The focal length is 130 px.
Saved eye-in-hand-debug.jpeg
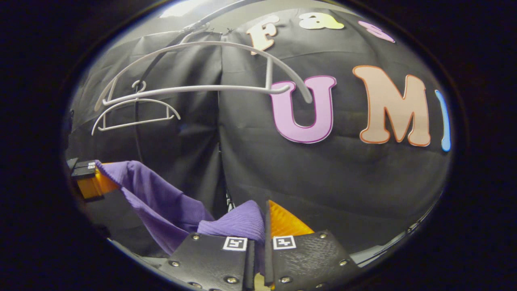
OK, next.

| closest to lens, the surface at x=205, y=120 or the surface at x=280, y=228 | surface at x=280, y=228 |
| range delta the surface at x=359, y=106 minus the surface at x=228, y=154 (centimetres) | -45.7 |
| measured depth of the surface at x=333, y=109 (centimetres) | 39.0 |
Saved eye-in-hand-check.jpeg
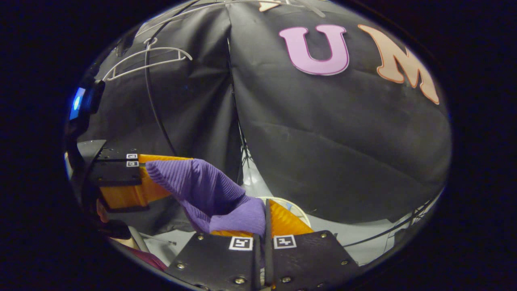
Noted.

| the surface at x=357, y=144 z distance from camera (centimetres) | 42.0 |
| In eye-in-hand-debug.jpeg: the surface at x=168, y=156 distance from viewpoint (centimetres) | 52.5 |
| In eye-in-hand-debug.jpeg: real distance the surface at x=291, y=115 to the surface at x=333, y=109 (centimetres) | 18.4 |
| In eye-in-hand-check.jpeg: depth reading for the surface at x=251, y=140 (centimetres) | 82.3 |
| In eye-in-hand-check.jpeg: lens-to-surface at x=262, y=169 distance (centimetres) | 88.9 |
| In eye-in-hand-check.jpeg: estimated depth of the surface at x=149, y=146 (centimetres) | 43.9 |
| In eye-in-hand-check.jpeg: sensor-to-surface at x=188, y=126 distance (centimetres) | 58.6 |
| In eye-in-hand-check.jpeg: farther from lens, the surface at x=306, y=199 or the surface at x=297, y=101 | surface at x=306, y=199 |
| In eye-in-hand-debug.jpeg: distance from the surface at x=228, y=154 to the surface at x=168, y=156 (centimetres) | 36.6 |
